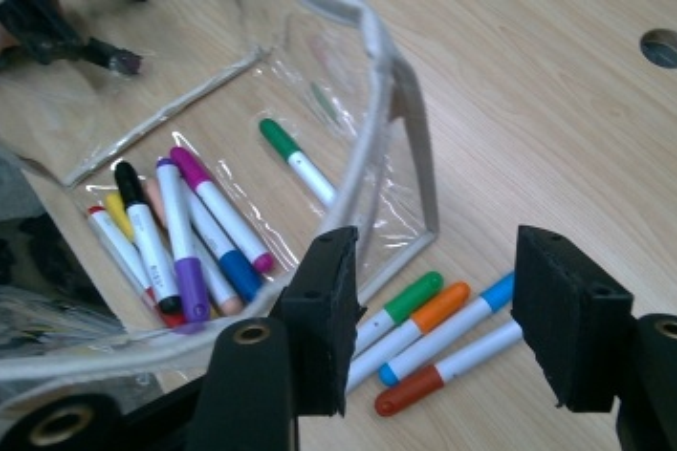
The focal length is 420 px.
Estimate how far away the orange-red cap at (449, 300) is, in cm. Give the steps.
Physical size ≈ 4.6 cm
Edges: (416, 326), (468, 286)
Size in the image = √((468 − 416)² + (326 − 286)²) = 66 px
Depth = focal length × physical size / size in the image = 420 × 4.6 / 66 = 29.3 cm
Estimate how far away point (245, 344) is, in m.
0.07
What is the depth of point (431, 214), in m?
0.29
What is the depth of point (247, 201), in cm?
33.5
